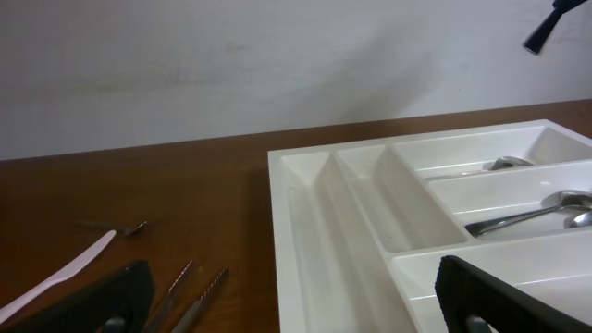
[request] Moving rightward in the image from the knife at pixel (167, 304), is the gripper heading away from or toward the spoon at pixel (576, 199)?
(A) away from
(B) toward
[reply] B
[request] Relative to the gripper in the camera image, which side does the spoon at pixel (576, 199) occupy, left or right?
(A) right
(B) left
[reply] A
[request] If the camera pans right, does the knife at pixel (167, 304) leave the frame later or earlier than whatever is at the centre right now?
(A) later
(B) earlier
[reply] B
